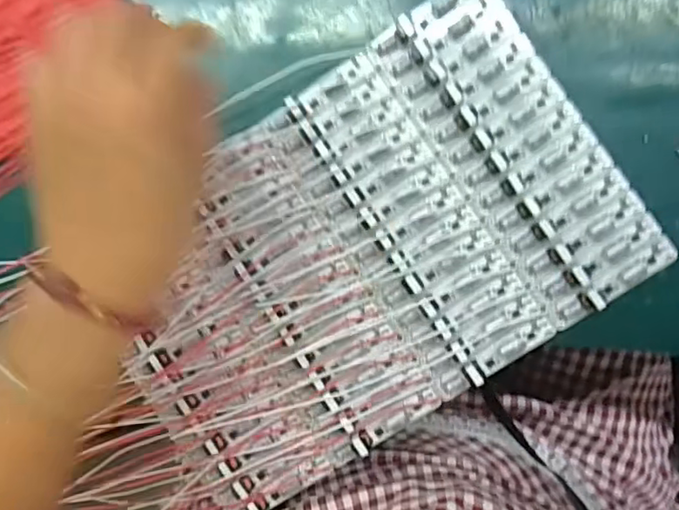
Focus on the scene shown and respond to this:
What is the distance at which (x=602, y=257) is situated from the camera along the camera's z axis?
327 millimetres

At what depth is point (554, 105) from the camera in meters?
0.33

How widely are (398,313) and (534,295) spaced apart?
7.7 centimetres

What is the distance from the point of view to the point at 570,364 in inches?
16.94

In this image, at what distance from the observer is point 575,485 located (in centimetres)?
41.0

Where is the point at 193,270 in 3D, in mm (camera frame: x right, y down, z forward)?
(-88, 10, 345)

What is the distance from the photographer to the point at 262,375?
1.134 feet

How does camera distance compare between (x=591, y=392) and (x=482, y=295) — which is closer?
(x=482, y=295)

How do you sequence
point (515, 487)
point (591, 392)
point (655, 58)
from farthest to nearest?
point (591, 392) → point (515, 487) → point (655, 58)

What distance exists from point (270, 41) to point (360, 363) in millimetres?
197

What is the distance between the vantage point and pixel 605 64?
330 mm

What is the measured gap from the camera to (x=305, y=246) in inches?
13.44

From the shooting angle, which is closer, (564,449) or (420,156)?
(420,156)

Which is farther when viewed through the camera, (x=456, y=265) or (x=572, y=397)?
(x=572, y=397)

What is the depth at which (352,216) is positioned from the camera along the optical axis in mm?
335

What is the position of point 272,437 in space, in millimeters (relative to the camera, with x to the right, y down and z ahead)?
(-40, 109, 342)

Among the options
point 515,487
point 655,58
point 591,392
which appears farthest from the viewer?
point 591,392

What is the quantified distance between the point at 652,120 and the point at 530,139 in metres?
0.07

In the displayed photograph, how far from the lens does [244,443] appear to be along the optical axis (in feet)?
1.11

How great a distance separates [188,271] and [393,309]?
12.4 cm

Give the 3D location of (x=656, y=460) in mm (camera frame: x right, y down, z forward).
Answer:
(240, 156, 446)

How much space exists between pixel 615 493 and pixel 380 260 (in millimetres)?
253

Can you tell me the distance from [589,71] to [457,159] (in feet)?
0.28
